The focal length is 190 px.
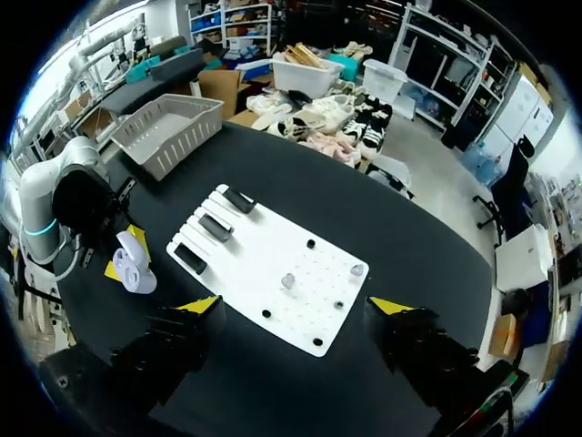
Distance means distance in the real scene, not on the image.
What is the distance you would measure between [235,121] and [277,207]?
75.0 cm

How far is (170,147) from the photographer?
317mm

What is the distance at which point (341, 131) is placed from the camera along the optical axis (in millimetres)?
761

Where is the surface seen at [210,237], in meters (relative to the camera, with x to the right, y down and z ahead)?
(-0.135, 0.013, 0.286)

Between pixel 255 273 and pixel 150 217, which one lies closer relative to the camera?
pixel 255 273

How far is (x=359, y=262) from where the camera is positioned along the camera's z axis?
0.28 meters

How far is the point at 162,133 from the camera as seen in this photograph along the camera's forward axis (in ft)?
1.41

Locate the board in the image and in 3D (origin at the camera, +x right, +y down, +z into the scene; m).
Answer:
[245,273], at (-0.072, 0.065, 0.266)

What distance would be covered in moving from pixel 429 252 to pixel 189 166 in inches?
21.06

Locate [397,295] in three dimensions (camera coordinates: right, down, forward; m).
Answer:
(0.169, 0.110, 0.270)

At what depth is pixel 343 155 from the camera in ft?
2.11

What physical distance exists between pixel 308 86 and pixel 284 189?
0.96 metres

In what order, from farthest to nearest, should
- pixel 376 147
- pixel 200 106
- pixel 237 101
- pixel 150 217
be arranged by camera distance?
1. pixel 237 101
2. pixel 376 147
3. pixel 200 106
4. pixel 150 217

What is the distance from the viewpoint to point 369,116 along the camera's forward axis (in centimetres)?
78.6

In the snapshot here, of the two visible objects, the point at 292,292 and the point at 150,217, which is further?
the point at 150,217

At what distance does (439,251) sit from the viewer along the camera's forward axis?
1.019 ft

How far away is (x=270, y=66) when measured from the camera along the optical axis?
1.57 m

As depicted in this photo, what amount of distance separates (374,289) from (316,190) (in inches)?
7.90
